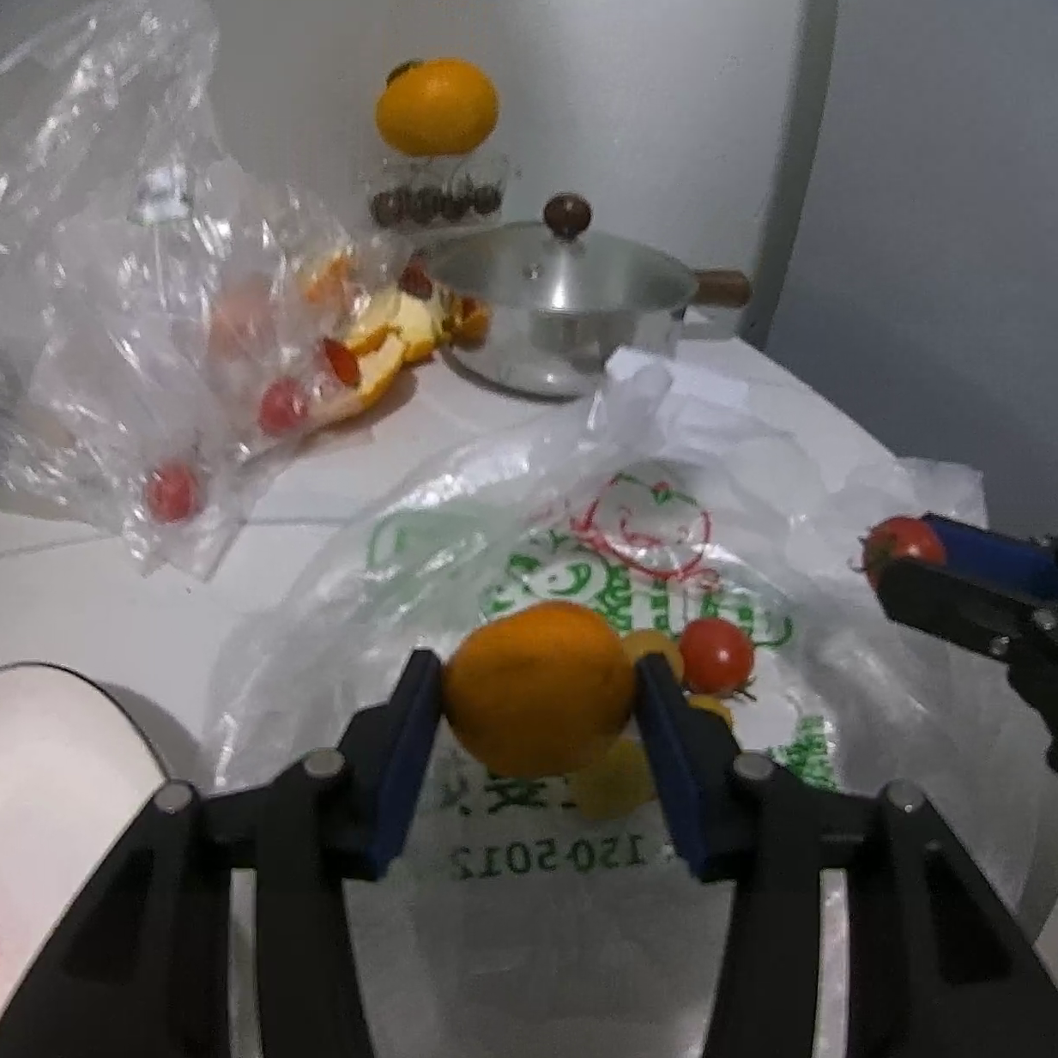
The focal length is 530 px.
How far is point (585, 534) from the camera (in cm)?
19.8
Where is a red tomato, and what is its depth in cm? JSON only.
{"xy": [721, 655], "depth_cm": 16.2}
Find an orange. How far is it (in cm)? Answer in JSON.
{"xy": [540, 683], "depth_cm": 10.5}
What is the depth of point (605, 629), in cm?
11.7
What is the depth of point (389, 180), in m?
0.345
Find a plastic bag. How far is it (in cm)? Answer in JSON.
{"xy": [535, 946], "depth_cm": 11.5}
